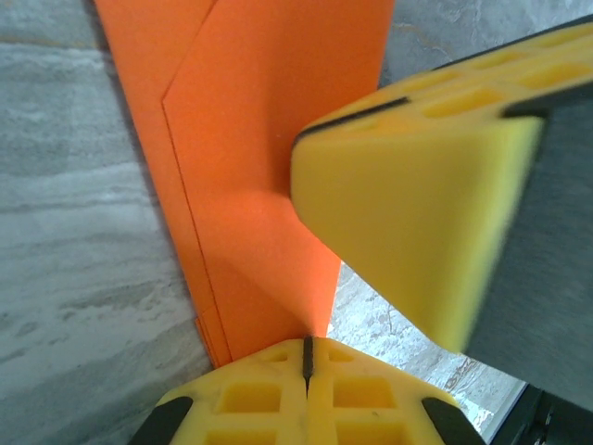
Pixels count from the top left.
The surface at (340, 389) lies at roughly 7 cm from the camera.
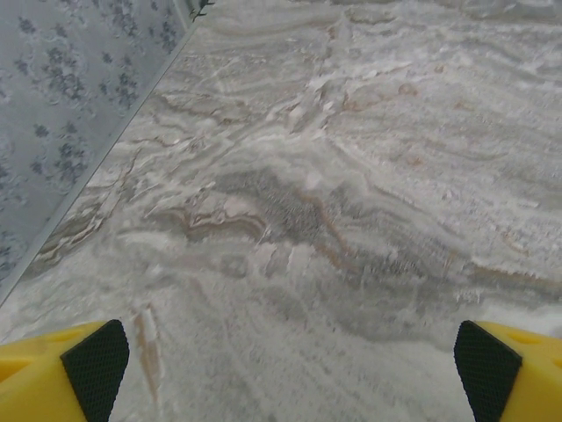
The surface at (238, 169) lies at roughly 25 cm from the camera.
